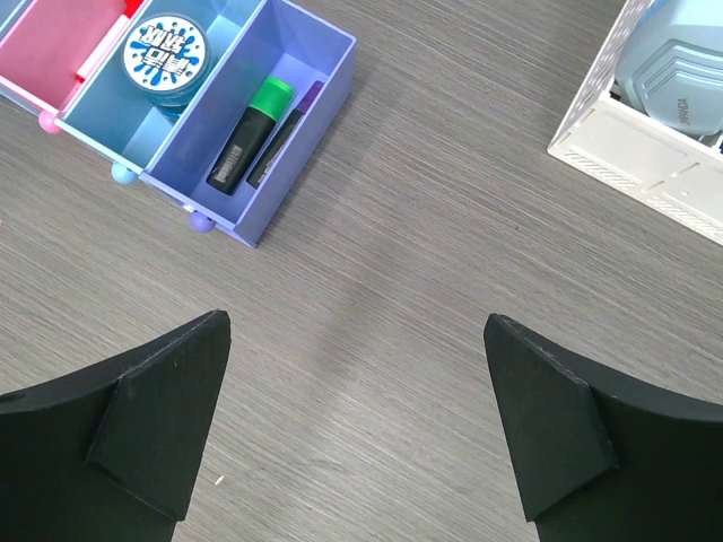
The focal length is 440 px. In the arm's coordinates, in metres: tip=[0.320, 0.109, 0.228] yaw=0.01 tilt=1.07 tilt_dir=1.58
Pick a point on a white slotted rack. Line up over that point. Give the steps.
White slotted rack: pixel (644, 158)
Going straight down, the gripper lands at: (359, 342)
Error right in the picture ≈ 0.210 m
Error up in the picture ≈ 0.134 m
Picture right, in the arm's axes = (cos(yaw), sin(yaw)) = (cos(0.01), sin(0.01)) = (1.000, 0.010)
Picture up, in the arm's axes = (-sin(yaw), cos(yaw)) = (-0.010, 1.000)
Move = error right × picture right + error up × picture up = 0.210 × (1.000, 0.010) + 0.134 × (-0.010, 1.000) = (0.209, 0.136) m
New position = tip + move = (0.320, 0.109) + (0.209, 0.136) = (0.529, 0.245) m
Length of the move = √(0.209² + 0.136²) = 0.249 m
Lined up already (within 0.02 m)? 0.249 ≥ 0.02, so no
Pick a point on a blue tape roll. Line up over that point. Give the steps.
Blue tape roll: pixel (164, 51)
Going straight down, the gripper lands at: (359, 342)
Error right in the picture ≈ -0.141 m
Error up in the picture ≈ 0.202 m
Picture right, in the arm's axes = (cos(yaw), sin(yaw)) = (cos(0.01), sin(0.01)) = (1.000, 0.010)
Picture up, in the arm's axes = (-sin(yaw), cos(yaw)) = (-0.010, 1.000)
Move = error right × picture right + error up × picture up = -0.141 × (1.000, 0.010) + 0.202 × (-0.010, 1.000) = (-0.143, 0.201) m
New position = tip + move = (0.320, 0.109) + (-0.143, 0.201) = (0.177, 0.310) m
Length of the move = √((-0.143)² + 0.201²) = 0.247 m
Lined up already (within 0.02 m)? 0.247 ≥ 0.02, so no
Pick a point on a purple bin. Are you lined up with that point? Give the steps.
Purple bin: pixel (280, 181)
Going straight down, the gripper lands at: (359, 342)
Error right in the picture ≈ -0.061 m
Error up in the picture ≈ 0.119 m
Picture right, in the arm's axes = (cos(yaw), sin(yaw)) = (cos(0.01), sin(0.01)) = (1.000, 0.010)
Picture up, in the arm's axes = (-sin(yaw), cos(yaw)) = (-0.010, 1.000)
Move = error right × picture right + error up × picture up = -0.061 × (1.000, 0.010) + 0.119 × (-0.010, 1.000) = (-0.062, 0.118) m
New position = tip + move = (0.320, 0.109) + (-0.062, 0.118) = (0.258, 0.227) m
Length of the move = √((-0.062)² + 0.118²) = 0.133 m
Lined up (within 0.02 m)? 0.133 ≥ 0.02, so no
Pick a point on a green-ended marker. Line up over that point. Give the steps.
Green-ended marker: pixel (251, 133)
Going straight down, the gripper lands at: (359, 342)
Error right in the picture ≈ -0.090 m
Error up in the picture ≈ 0.168 m
Picture right, in the arm's axes = (cos(yaw), sin(yaw)) = (cos(0.01), sin(0.01)) = (1.000, 0.010)
Picture up, in the arm's axes = (-sin(yaw), cos(yaw)) = (-0.010, 1.000)
Move = error right × picture right + error up × picture up = -0.090 × (1.000, 0.010) + 0.168 × (-0.010, 1.000) = (-0.092, 0.167) m
New position = tip + move = (0.320, 0.109) + (-0.092, 0.167) = (0.228, 0.276) m
Length of the move = √((-0.092)² + 0.167²) = 0.191 m
Lined up already (within 0.02 m)? 0.191 ≥ 0.02, so no
